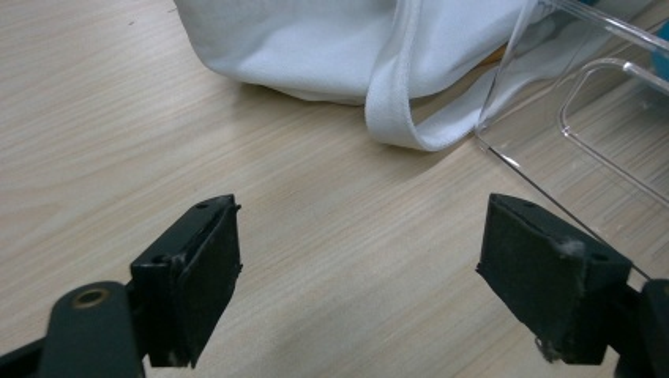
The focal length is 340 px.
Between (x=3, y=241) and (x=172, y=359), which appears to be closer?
(x=172, y=359)

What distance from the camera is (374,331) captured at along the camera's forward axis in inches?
5.23

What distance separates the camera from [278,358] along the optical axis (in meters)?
0.129

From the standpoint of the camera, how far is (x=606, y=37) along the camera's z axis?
0.221m

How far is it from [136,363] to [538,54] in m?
0.245

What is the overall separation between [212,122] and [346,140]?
8.0cm

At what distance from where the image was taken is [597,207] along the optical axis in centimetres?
15.7

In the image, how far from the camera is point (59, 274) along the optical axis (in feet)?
0.493

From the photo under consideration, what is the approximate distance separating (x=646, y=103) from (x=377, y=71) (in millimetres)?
156

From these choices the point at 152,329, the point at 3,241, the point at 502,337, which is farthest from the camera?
the point at 3,241

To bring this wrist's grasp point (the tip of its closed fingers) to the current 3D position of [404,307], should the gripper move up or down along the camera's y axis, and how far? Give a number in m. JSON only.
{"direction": "down", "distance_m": 0.040}

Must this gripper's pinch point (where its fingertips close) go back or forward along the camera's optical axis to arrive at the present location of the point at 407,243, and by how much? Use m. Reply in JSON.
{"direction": "forward", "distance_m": 0.039}

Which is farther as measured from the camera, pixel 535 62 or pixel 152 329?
pixel 535 62

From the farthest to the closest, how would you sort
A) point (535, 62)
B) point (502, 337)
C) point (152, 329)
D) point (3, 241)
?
point (535, 62) > point (3, 241) > point (502, 337) > point (152, 329)

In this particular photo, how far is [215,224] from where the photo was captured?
0.081 m

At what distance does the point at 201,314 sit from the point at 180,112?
166mm

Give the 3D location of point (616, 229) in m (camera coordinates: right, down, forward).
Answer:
(0.125, 0.018, 0.150)

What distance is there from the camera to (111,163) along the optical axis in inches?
7.33

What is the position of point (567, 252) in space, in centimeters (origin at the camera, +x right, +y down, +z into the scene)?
(4.4, 1.2, 6.4)

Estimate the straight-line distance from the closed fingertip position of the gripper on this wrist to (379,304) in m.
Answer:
0.047

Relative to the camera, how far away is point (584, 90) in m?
0.200

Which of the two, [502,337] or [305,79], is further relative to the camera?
[305,79]

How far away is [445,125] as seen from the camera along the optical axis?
18.6 centimetres

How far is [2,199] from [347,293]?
0.183 metres

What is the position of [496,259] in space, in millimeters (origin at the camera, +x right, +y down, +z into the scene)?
(41, 18, 87)

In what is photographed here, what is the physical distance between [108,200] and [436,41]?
182mm

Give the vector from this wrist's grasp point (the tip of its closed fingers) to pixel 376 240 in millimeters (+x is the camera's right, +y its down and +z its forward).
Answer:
(9, 15, 41)
